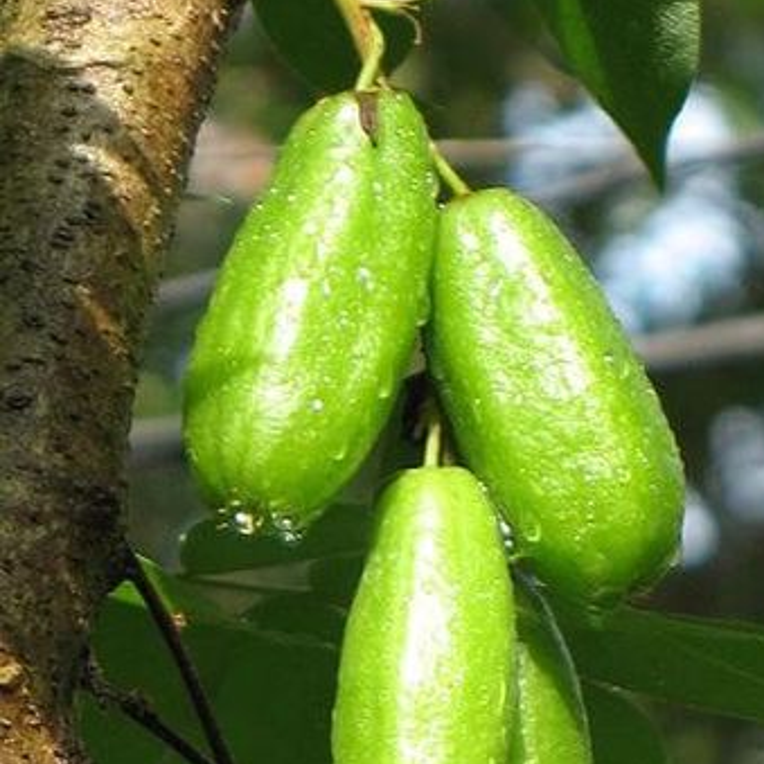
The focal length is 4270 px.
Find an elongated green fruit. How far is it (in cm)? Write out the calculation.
Pixel: (316, 312)
Edges: (244, 528), (388, 91)
Size in the image = sqrt((388 - 244)^2 + (528 - 91)^2) = 460 px
Real size ≈ 6.3 cm
Distance = focal length * real size / size in the image = 4270 * 6.3 / 460 = 58.5 cm
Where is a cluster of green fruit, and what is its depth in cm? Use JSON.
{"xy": [442, 532], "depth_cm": 57.5}
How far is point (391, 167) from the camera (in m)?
0.596
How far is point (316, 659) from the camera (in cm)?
66.0
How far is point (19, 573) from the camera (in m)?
0.546
